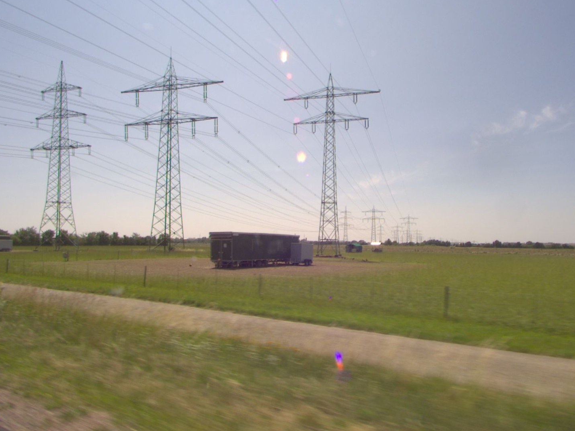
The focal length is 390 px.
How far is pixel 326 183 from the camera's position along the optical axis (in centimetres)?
7267

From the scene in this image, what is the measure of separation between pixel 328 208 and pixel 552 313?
57.5 metres

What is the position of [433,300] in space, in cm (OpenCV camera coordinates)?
(610, 342, 1595)

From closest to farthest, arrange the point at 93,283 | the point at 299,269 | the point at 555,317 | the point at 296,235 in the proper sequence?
the point at 555,317 → the point at 93,283 → the point at 299,269 → the point at 296,235

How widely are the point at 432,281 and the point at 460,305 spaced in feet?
31.9

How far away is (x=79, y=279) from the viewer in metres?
24.9

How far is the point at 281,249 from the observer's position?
148 feet

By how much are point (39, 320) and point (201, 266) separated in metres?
32.0

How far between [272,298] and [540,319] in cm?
999

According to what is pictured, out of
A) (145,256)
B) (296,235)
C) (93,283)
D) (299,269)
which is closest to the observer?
(93,283)

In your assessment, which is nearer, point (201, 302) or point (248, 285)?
point (201, 302)

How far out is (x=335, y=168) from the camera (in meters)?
72.2

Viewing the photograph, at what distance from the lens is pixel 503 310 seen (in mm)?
13177

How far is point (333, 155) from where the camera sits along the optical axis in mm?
70816

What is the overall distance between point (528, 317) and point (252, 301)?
395 inches

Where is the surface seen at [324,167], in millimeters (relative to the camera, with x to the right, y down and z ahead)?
(6680, -8448, 71381)

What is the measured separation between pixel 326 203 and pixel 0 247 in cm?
5785

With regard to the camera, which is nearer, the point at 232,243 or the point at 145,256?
the point at 232,243

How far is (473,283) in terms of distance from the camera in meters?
20.4

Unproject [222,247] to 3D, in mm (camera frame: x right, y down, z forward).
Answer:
(-6426, 3086, 39362)

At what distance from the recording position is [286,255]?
46035mm

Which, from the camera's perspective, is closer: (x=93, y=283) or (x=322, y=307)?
(x=322, y=307)

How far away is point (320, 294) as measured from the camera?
58.5 feet
